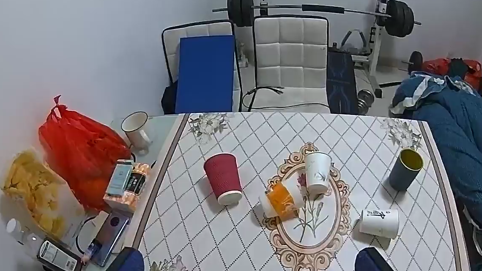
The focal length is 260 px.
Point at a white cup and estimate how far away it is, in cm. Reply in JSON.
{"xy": [317, 163], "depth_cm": 62.1}
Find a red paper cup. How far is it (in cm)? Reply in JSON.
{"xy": [221, 171], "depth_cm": 62.2}
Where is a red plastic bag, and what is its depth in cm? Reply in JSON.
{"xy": [82, 150], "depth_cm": 60.2}
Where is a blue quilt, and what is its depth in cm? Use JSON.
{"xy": [451, 108], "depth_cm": 129.6}
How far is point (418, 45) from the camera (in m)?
1.982
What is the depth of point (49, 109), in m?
0.580
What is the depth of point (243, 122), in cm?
82.0
